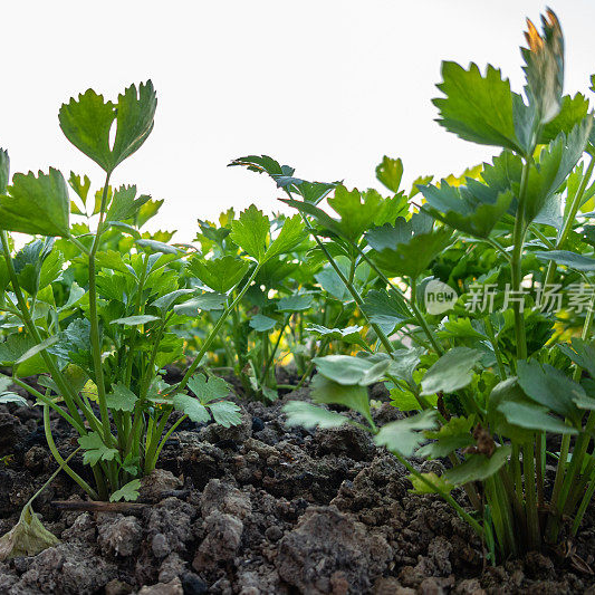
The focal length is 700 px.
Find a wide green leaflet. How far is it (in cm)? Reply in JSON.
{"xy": [101, 118], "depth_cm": 34.2}
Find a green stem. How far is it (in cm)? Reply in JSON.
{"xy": [95, 317], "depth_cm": 35.6}
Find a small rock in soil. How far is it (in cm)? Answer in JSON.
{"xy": [330, 553], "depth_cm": 33.4}
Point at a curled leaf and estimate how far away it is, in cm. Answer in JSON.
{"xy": [26, 537], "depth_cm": 36.8}
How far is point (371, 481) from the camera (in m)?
0.403
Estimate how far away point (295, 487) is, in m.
0.412
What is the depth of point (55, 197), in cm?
32.5
